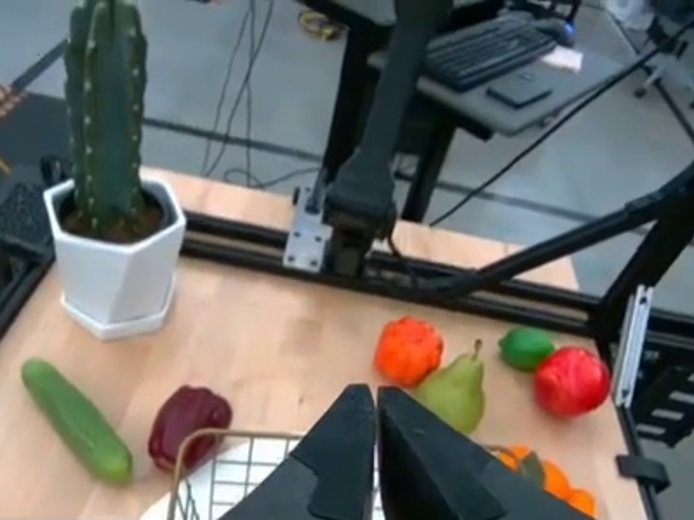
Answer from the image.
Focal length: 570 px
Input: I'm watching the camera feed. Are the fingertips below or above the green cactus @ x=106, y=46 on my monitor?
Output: below
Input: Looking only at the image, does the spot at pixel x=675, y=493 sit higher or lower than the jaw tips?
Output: lower
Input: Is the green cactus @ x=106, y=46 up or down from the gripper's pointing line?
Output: up
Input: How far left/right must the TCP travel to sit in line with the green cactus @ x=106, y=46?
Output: left 0.177 m
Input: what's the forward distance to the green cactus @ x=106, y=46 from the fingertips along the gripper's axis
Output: around 0.377 m
